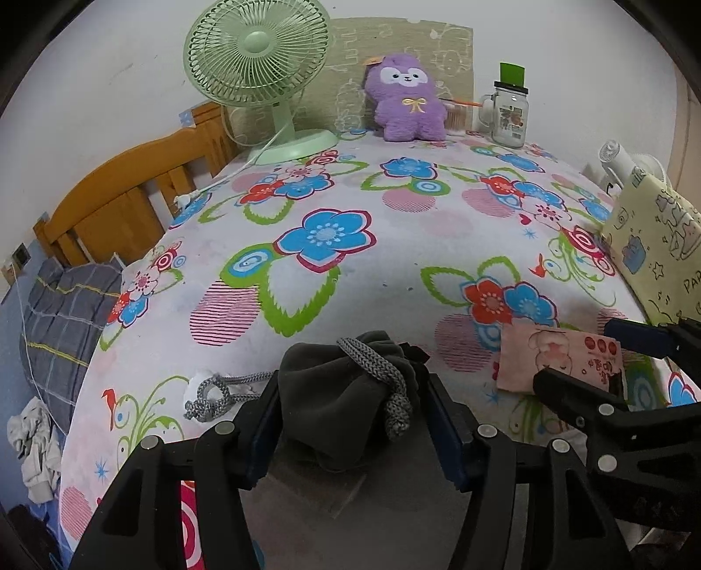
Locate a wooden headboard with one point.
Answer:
(122, 197)

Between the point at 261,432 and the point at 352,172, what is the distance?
0.323m

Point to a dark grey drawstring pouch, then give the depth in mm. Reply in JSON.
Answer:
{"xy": [346, 394], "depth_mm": 87}

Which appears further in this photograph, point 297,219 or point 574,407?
point 297,219

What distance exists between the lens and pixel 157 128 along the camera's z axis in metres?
0.415

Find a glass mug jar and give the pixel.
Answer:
(508, 114)

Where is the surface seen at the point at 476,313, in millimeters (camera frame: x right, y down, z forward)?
(75, 4, 153)

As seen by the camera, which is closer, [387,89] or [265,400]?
[265,400]

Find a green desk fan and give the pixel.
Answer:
[263, 74]

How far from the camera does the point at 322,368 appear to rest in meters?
0.096

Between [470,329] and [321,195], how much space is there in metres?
0.215

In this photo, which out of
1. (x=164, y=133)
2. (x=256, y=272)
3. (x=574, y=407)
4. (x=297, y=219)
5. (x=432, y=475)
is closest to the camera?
(x=574, y=407)

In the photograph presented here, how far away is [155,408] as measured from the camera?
0.125m

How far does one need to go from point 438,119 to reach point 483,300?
41.4 centimetres

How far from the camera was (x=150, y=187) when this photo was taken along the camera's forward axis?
20.29 inches

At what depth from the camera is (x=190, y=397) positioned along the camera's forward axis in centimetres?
12.8

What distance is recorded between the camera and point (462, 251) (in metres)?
0.193

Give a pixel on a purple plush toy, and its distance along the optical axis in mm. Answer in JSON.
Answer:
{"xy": [405, 98], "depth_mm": 368}

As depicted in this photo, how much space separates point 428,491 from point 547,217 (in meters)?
0.282

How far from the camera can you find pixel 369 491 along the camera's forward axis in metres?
0.096

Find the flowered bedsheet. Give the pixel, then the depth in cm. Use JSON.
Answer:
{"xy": [333, 272], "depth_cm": 18.9}

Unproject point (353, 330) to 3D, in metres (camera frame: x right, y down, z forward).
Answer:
(0.000, 0.014, 0.154)

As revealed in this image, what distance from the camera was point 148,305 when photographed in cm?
18.7
